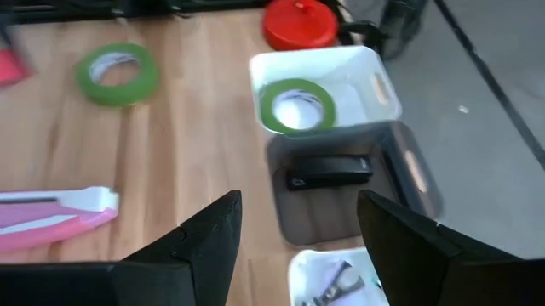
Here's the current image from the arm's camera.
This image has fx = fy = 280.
what is distance of pixel x=422, y=143 to the camera
a) 149 cm
b) 74 cm
-> a
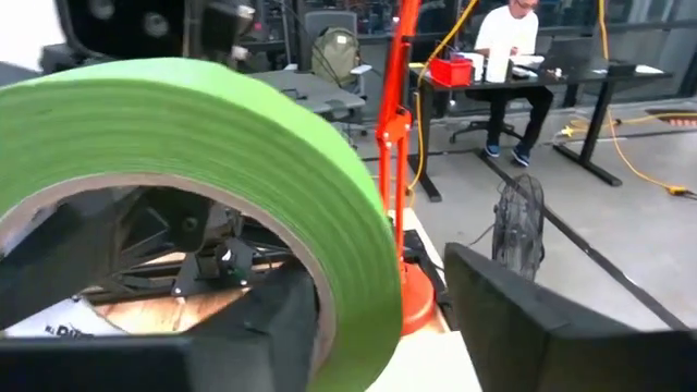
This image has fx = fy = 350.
what is distance of pixel x=455, y=63 to the camera
a) 110 cm
b) 234 cm
-> b
